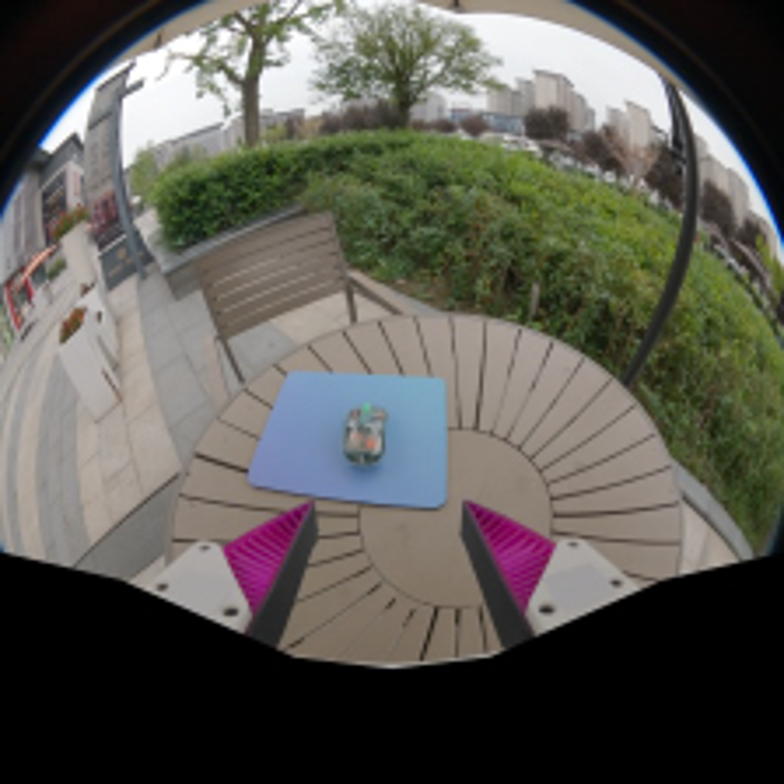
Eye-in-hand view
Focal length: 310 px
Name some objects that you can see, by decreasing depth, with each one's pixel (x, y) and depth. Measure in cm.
- brown wooden chair: [267, 271]; 85.5 cm
- blue mat: [299, 449]; 40.3 cm
- small glass jar: [365, 428]; 38.7 cm

